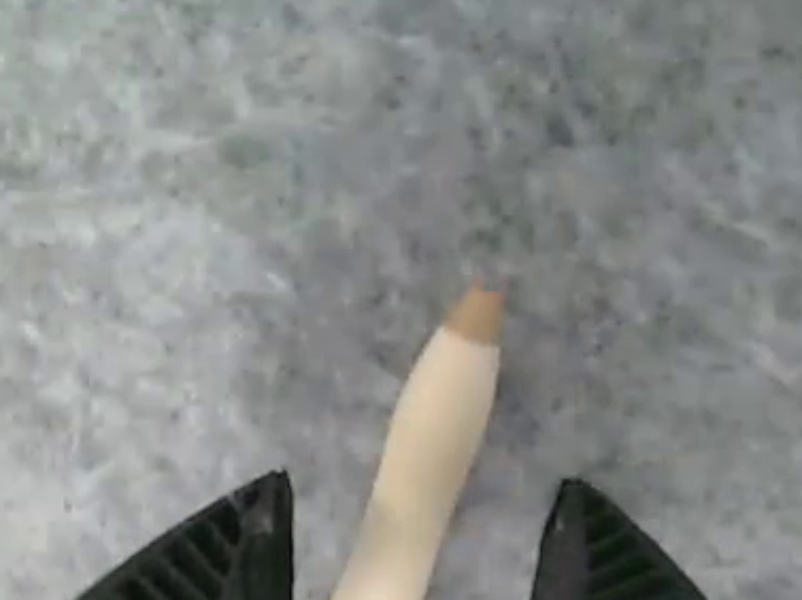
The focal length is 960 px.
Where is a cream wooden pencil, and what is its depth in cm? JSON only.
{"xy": [432, 396], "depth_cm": 12.2}
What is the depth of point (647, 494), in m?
0.12
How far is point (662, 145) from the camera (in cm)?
11.5
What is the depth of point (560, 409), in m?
0.12
